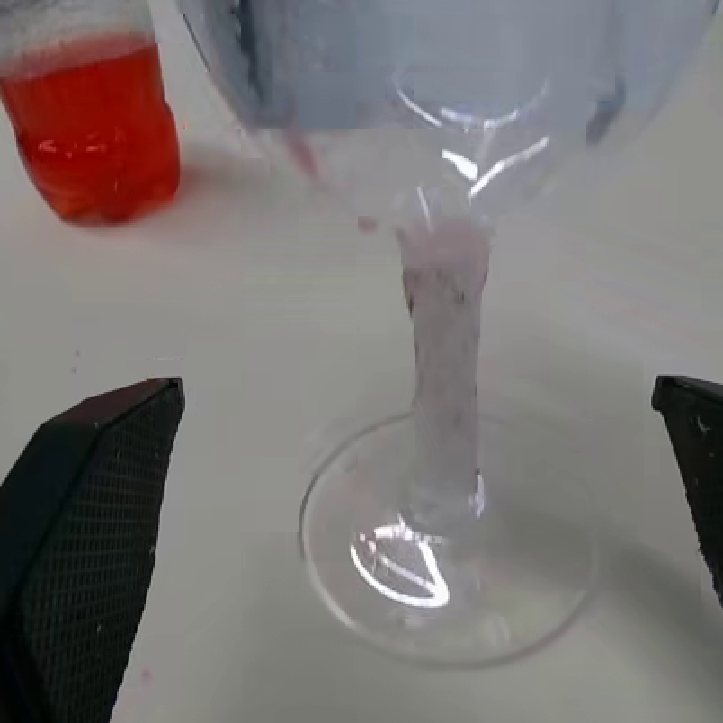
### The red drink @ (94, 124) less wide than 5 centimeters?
No

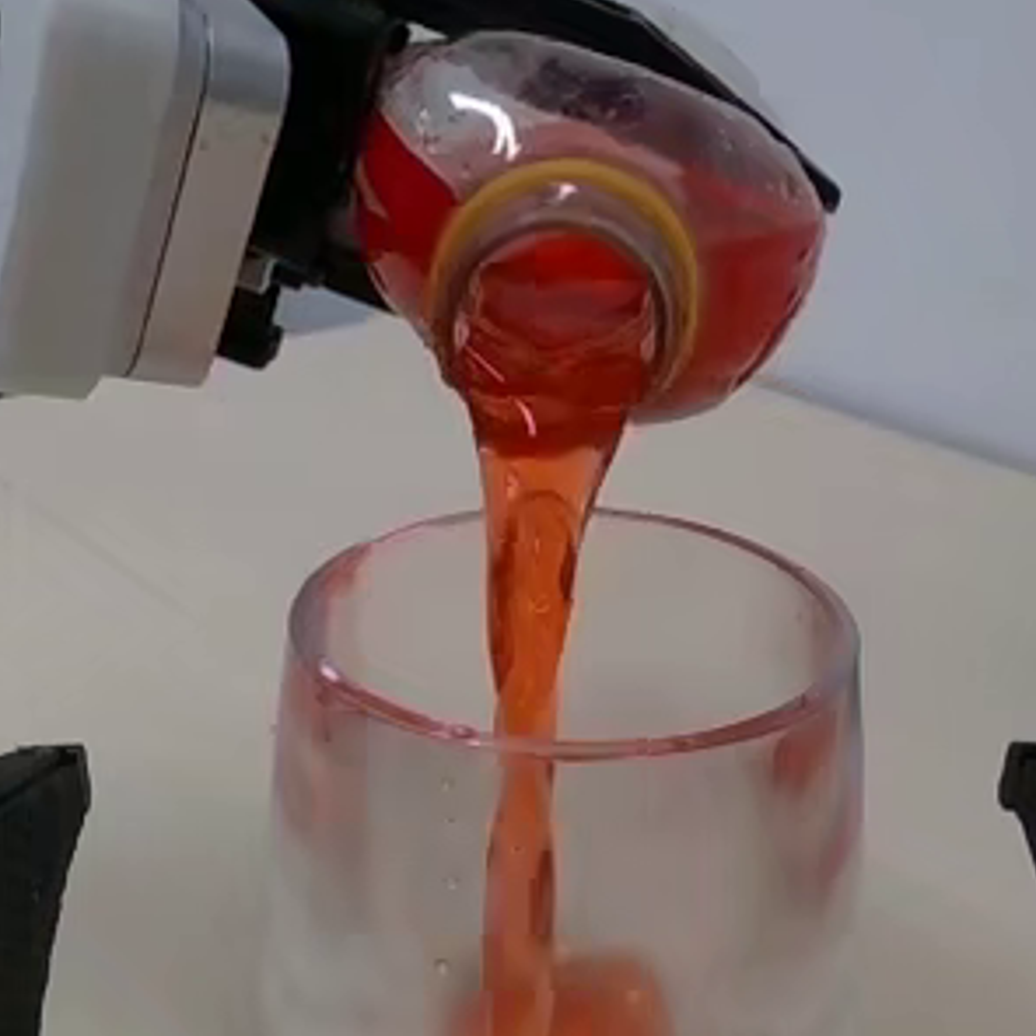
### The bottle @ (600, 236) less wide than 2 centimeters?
No

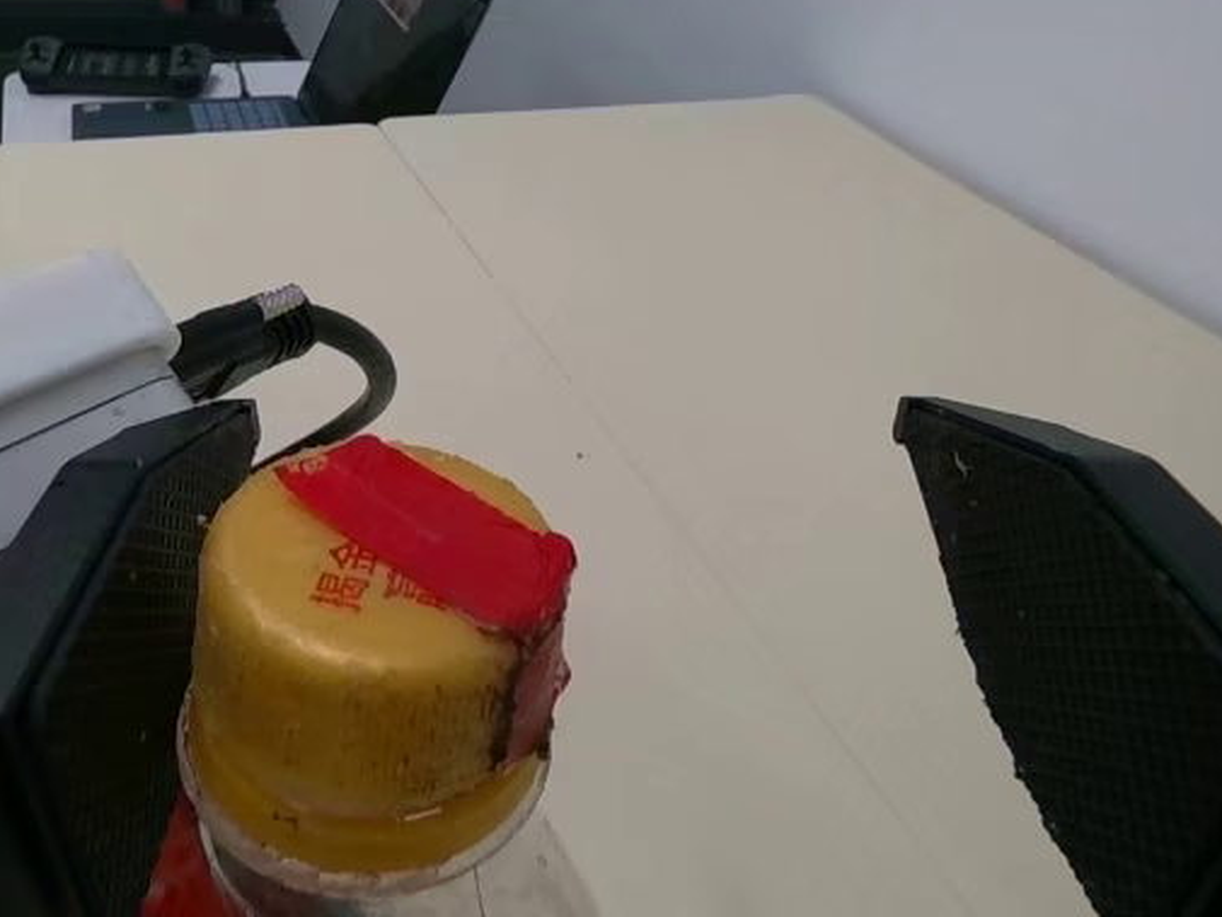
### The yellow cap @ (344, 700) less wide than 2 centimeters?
No

